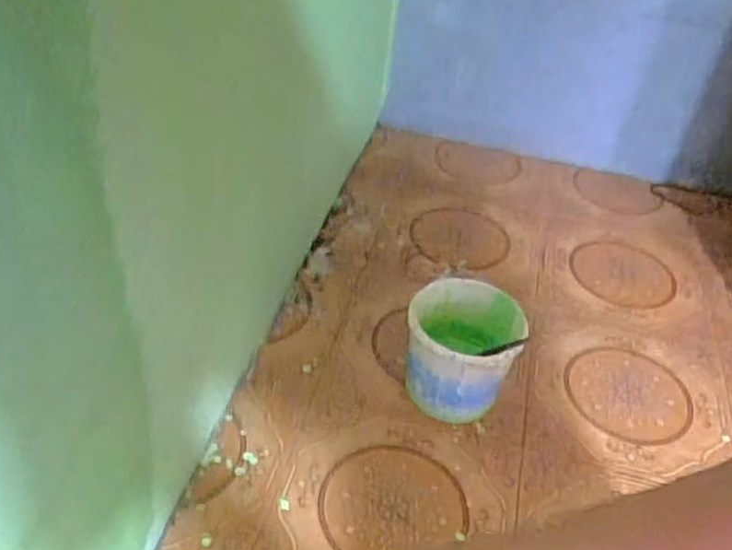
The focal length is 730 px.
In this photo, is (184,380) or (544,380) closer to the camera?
(184,380)

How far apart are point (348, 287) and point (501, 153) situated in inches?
31.72

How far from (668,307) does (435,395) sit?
68.6 centimetres

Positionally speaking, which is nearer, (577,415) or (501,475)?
(501,475)

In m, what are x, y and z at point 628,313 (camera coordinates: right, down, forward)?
(0.590, 0.087, 1.655)

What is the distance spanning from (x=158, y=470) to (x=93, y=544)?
167mm

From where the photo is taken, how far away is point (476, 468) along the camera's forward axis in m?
1.314

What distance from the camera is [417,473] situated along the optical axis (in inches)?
50.70

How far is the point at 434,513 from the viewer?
122.1cm

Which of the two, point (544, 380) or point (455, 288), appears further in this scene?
point (544, 380)

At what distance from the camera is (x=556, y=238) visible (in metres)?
1.887

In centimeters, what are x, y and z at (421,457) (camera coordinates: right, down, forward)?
(10.0, 33.1, 131.9)

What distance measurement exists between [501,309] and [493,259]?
366 mm

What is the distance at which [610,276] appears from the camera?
1.778 m

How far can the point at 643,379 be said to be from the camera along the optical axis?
5.002ft

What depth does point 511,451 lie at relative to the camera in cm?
135.5

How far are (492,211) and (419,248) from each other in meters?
0.521

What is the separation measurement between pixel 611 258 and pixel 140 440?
4.098 feet

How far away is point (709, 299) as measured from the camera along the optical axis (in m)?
1.767

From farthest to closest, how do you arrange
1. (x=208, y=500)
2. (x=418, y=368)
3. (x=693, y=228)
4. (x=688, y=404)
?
(x=693, y=228) > (x=688, y=404) > (x=418, y=368) > (x=208, y=500)

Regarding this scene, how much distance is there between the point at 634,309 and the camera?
1.665 metres

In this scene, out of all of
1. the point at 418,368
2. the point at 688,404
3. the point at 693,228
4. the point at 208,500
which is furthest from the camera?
the point at 693,228

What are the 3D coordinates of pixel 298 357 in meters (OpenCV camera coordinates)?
(-0.133, 0.164, 1.437)
